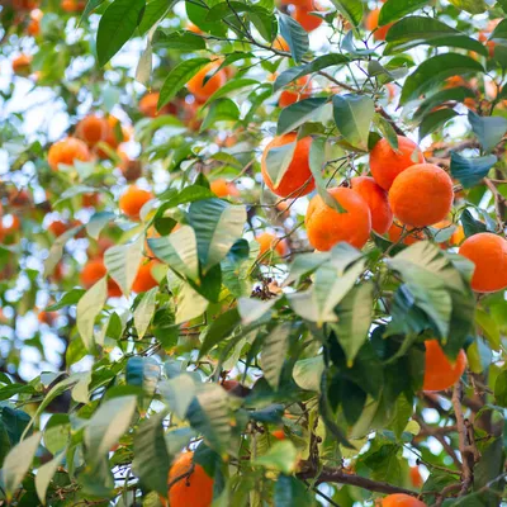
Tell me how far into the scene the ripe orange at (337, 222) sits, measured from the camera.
roughly 122.0 cm
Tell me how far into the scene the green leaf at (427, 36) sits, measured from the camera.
roughly 127.8 cm
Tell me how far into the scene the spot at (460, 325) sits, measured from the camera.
roughly 111.8 cm
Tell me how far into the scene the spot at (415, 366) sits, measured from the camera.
roughly 118.3 cm
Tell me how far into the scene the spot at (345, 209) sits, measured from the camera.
roughly 121.9 cm
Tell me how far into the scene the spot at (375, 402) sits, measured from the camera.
roughly 119.0 cm
